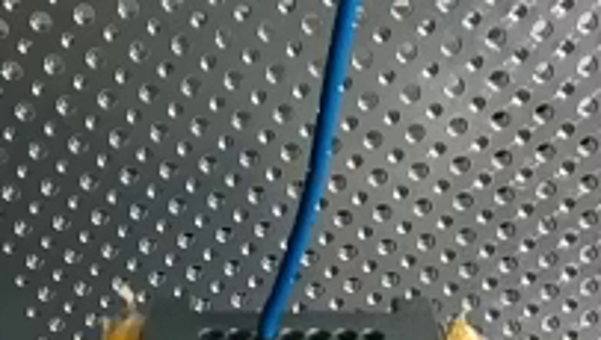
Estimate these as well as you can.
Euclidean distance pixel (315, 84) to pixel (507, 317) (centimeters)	16.7
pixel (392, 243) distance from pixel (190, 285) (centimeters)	10.7
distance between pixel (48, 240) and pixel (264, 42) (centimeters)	15.4
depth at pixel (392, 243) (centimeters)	45.6
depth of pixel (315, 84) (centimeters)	41.7
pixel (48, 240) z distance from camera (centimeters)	45.4
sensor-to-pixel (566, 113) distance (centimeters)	42.4
